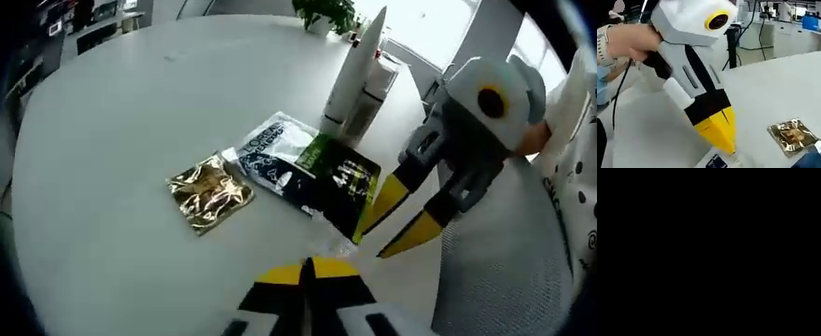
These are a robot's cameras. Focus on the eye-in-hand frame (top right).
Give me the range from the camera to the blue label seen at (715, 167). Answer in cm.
The depth is 15.3 cm.
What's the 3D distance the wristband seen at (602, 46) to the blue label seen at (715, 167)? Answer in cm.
Best guess: 21.7 cm.
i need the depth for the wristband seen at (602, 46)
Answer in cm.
The depth is 16.8 cm.
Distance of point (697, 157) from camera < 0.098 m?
nope
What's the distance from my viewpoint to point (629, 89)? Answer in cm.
81.3 cm from the camera.
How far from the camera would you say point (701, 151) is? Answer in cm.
18.6 cm.
